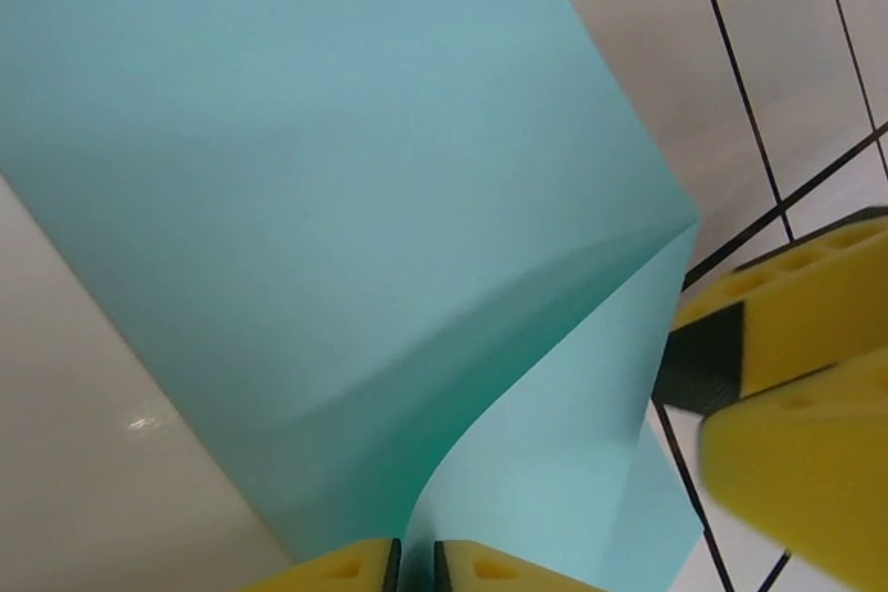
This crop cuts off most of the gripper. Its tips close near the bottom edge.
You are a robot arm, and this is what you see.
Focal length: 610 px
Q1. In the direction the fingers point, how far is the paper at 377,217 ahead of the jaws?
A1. around 0.054 metres

